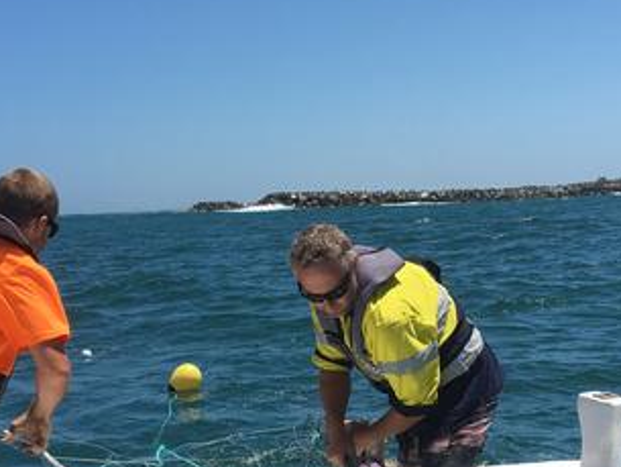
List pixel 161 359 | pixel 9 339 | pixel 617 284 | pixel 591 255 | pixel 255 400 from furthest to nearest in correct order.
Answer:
1. pixel 591 255
2. pixel 617 284
3. pixel 161 359
4. pixel 255 400
5. pixel 9 339

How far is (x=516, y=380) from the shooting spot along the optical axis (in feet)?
38.2

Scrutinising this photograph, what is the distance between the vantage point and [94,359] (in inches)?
577

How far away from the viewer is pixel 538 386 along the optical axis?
11347mm

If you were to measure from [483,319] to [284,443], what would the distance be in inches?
385

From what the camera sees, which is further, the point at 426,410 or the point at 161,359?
the point at 161,359

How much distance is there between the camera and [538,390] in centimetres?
1115

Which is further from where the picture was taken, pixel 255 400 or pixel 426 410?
pixel 255 400

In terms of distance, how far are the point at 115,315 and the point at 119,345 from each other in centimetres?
413

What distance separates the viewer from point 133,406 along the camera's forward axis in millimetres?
11185

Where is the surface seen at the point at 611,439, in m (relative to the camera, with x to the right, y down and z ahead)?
(1.08, 0.74, 3.39)

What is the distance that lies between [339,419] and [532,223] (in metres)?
48.2

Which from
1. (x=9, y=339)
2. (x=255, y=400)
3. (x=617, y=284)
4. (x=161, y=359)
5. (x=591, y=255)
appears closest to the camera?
(x=9, y=339)

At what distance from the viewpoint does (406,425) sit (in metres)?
3.00

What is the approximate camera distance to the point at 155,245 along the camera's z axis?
4641 cm

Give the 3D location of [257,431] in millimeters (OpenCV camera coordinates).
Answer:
(-477, 1775, 8598)

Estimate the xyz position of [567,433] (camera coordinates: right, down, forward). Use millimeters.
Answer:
(2471, 1919, 9106)

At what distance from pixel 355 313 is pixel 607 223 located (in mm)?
44860

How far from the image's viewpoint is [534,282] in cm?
2146

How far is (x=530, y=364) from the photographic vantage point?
12.6 meters

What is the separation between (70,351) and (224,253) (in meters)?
22.7

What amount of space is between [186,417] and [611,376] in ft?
17.2

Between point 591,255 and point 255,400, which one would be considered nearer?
point 255,400
